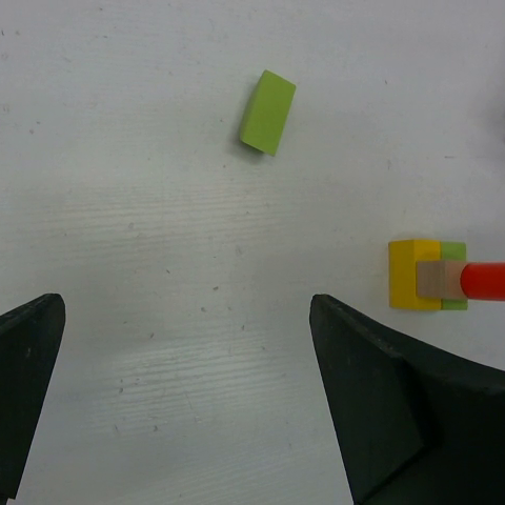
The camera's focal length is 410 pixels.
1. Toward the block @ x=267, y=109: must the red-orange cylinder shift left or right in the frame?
left
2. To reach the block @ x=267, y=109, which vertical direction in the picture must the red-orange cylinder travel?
up
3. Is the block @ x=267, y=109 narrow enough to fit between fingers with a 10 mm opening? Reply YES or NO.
NO.
